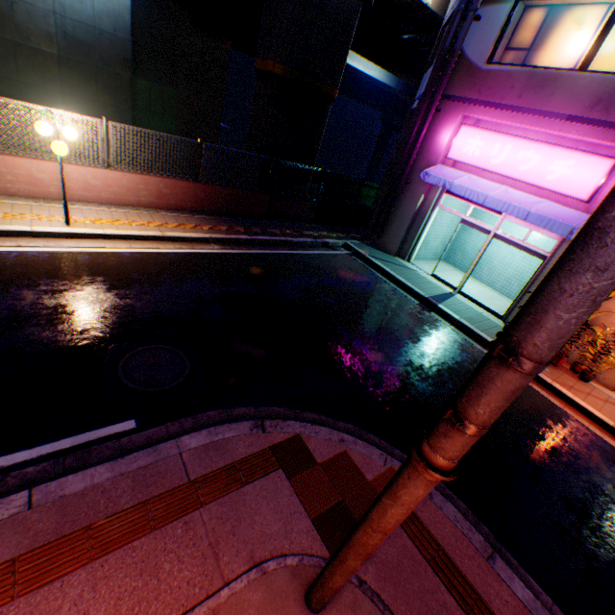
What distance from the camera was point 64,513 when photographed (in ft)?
9.68

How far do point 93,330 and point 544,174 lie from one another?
11866 mm

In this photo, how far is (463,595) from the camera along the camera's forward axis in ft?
10.9

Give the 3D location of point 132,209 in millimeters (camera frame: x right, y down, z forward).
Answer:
(-5365, -3013, 9406)

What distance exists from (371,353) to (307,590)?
4.66m

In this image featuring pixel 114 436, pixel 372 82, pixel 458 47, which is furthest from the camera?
pixel 372 82

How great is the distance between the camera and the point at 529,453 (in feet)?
19.0

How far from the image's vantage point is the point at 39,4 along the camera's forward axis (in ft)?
43.2

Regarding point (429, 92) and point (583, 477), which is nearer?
point (583, 477)

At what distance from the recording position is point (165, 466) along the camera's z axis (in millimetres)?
3562

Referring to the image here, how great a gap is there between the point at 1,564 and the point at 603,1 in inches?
599

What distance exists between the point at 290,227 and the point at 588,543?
37.6ft

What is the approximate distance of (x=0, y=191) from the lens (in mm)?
7672

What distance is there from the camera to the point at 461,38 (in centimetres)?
983

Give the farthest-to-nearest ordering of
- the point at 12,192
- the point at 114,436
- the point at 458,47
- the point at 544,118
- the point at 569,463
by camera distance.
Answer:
the point at 458,47
the point at 544,118
the point at 12,192
the point at 569,463
the point at 114,436

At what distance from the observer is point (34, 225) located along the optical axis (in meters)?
7.09

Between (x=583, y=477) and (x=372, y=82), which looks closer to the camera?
(x=583, y=477)

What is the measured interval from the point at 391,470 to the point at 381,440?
0.67 metres

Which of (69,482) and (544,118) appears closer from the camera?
(69,482)

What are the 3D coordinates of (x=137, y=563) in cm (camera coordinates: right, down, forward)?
(-155, 234, 280)

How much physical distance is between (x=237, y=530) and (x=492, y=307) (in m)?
11.3

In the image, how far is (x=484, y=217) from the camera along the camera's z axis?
13227 mm

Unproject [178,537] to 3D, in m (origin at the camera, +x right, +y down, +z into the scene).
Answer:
(-1.28, 2.28, 3.04)
